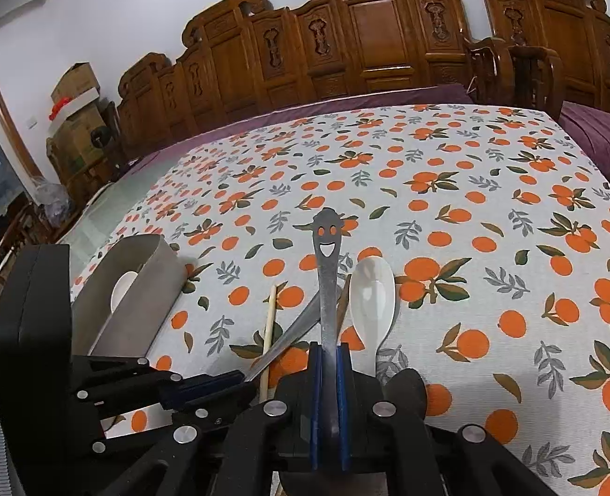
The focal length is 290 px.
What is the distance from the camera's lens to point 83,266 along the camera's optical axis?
19.01 inches

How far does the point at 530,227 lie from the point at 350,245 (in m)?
0.169

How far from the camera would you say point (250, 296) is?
24.5 cm

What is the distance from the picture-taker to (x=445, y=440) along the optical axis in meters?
0.061

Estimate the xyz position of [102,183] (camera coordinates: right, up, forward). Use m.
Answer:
(-1.378, 0.480, 1.580)

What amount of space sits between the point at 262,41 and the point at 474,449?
4.794ft

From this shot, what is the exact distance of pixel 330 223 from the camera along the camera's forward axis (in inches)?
6.81

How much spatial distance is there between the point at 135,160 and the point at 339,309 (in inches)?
80.00

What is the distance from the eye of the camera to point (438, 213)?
248 mm

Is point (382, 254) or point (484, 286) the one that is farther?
point (382, 254)

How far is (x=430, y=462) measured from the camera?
0.158ft

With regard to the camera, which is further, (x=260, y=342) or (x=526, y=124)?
(x=526, y=124)

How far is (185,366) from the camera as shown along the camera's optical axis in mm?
212

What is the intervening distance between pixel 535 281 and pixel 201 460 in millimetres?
229

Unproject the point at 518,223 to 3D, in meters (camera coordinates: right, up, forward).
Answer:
(0.190, 0.028, 0.208)

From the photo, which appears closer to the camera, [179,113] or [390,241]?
[390,241]

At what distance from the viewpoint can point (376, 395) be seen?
0.083m

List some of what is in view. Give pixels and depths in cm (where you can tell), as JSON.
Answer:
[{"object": "orange-print tablecloth", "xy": [494, 293], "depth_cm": 17.1}, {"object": "smiley-face handle", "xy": [328, 246]}]
